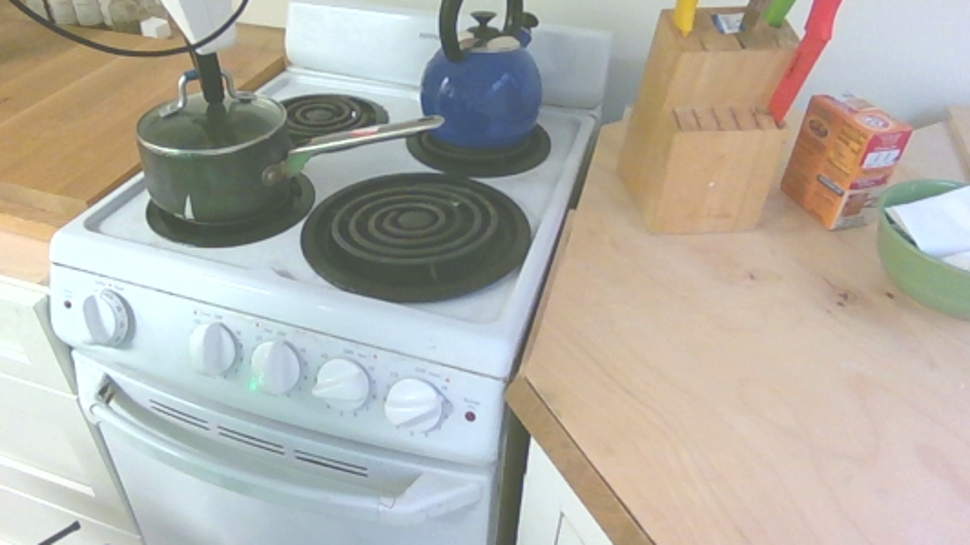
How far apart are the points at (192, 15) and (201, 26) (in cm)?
1.2
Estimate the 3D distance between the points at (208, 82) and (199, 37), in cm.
12.5
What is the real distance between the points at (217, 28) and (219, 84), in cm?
13.2
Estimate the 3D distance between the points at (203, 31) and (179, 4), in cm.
2.9
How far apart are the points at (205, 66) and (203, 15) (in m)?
0.12
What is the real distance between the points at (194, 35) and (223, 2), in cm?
3.7
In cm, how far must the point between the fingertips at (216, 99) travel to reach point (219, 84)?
2.4
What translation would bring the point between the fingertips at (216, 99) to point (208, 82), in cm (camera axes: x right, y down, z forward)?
0.0, -1.2, -2.6
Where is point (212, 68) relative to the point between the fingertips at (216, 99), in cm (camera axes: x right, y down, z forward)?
0.6, -2.5, -3.6
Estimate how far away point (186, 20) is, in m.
0.59
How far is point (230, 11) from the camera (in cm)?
60.2
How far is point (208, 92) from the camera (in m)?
0.73
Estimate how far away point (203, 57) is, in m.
0.70
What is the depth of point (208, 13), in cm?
59.3
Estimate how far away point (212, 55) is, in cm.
70.1
